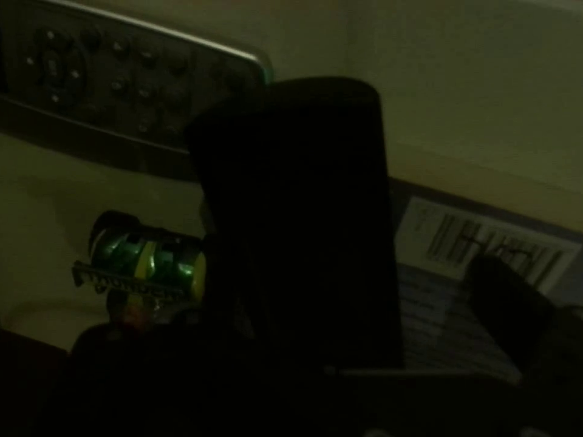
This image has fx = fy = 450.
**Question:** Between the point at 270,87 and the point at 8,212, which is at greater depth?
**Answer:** the point at 8,212

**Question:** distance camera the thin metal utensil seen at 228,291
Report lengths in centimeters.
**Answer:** no thin metal utensil in this image

